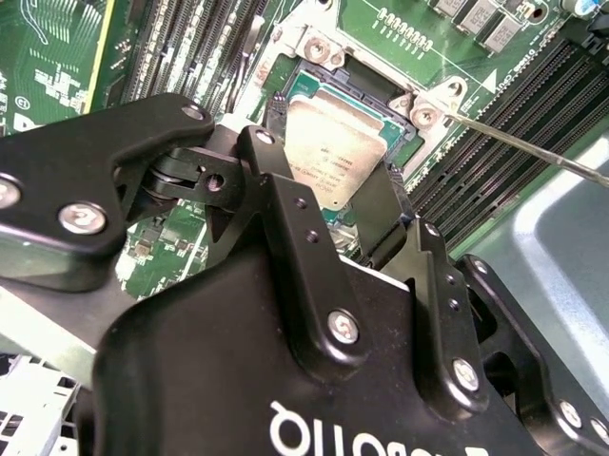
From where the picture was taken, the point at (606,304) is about 12.7 cm away.
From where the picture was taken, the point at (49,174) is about 6.6 cm away.
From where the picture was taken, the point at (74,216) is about 6.3 cm away.
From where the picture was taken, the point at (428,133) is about 14.5 cm away.
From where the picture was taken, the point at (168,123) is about 9.7 cm away.
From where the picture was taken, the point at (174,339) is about 5.8 cm away.
